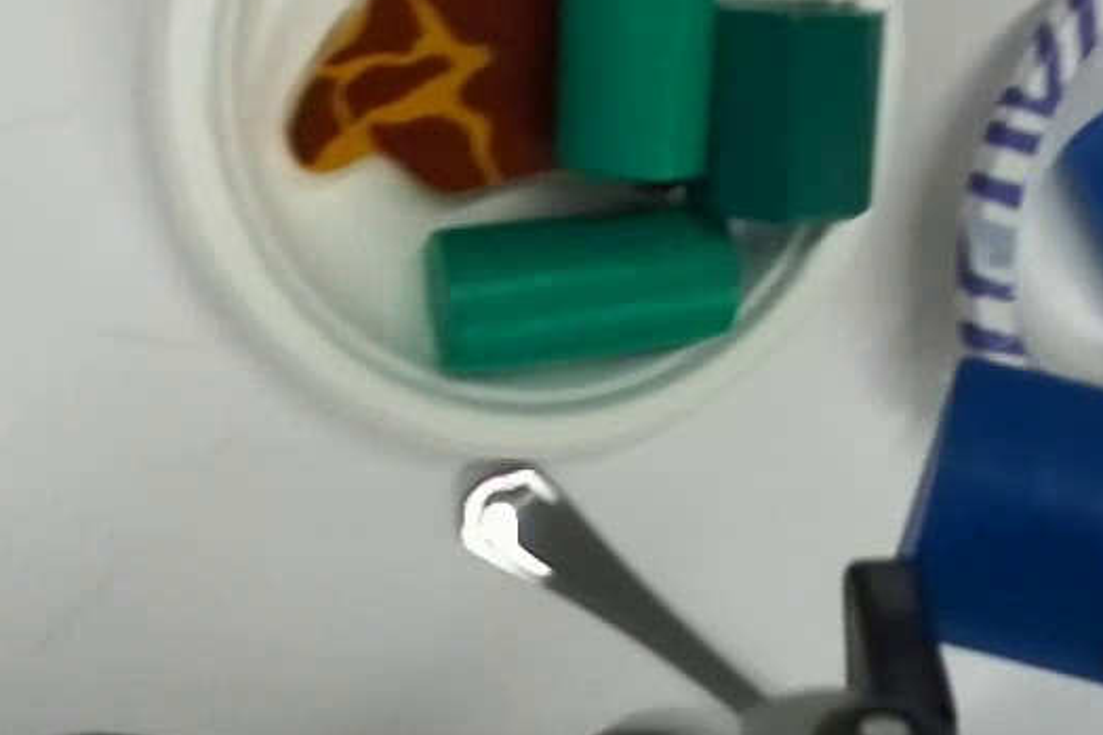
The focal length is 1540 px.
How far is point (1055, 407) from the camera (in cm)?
17.2
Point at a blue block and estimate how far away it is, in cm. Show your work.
Position in the image: (1057, 533)
Edges: (1026, 661), (1094, 388)
Size in the image = √((1094 − 1026)² + (661 − 388)²) = 281 px
Physical size ≈ 3.2 cm
Depth = focal length × physical size / size in the image = 1540 × 3.2 / 281 = 17.5 cm
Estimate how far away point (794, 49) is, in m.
0.289
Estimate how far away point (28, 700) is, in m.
0.324
